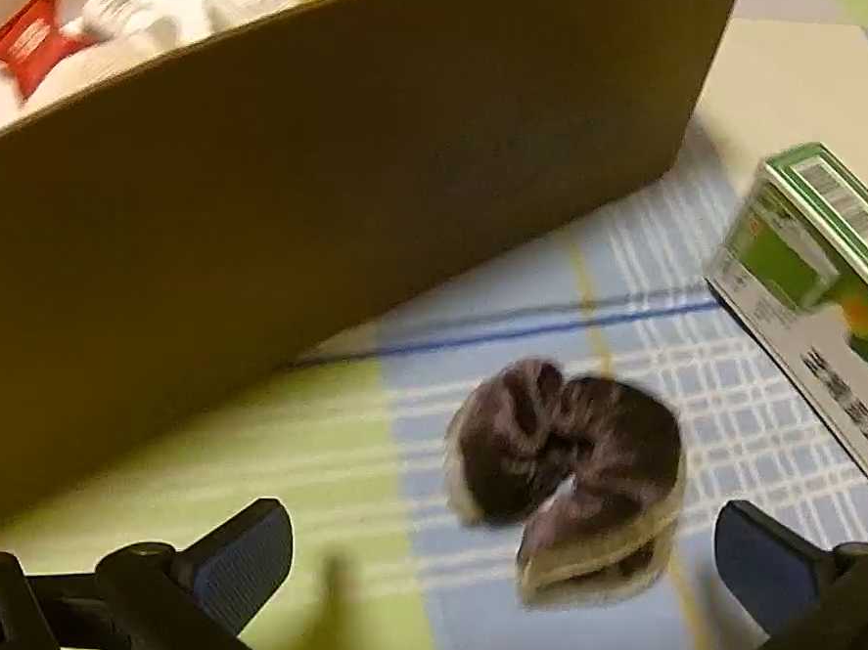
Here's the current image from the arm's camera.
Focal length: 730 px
> Cropping steadily from the left border, which object starts losing pixels first: the dark velvet scrunchie or the red packet at (30, 44)?
the red packet
> If the dark velvet scrunchie and the red packet at (30, 44) traded places, would the dark velvet scrunchie end up to the right or left of the red packet at (30, 44)?
left
> Nudging the large brown box at (41, 300) so it sits further from the image's vertical centre line means moving it which way, right or left?
left
